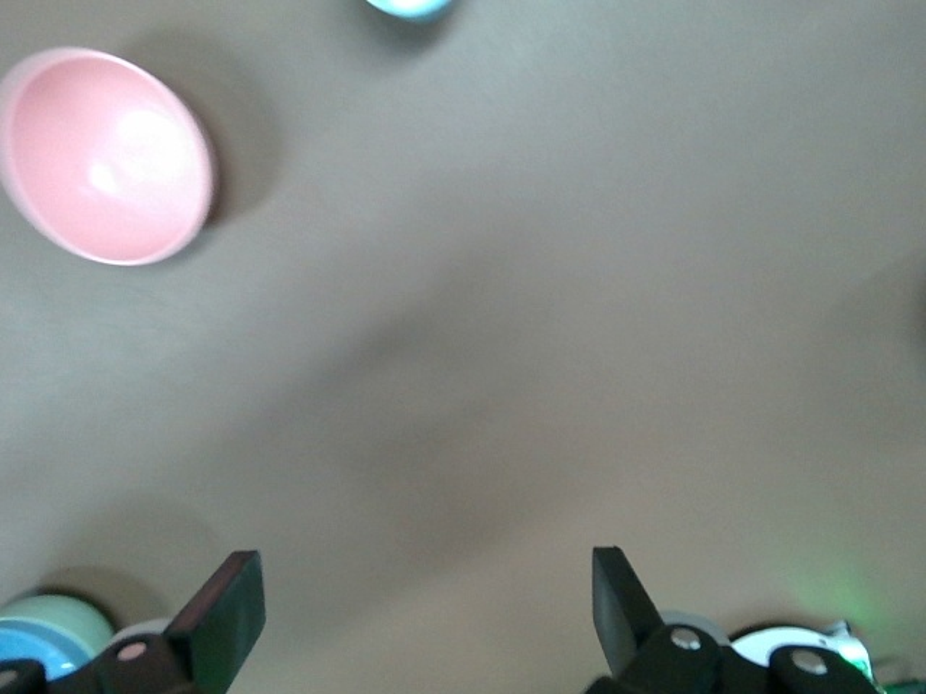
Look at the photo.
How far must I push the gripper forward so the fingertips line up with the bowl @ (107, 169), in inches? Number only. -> 10.4
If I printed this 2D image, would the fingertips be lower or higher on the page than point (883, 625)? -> higher
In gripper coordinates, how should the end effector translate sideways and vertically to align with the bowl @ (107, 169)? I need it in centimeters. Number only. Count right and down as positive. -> -25.0, -16.2
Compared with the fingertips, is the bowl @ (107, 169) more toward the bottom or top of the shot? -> top
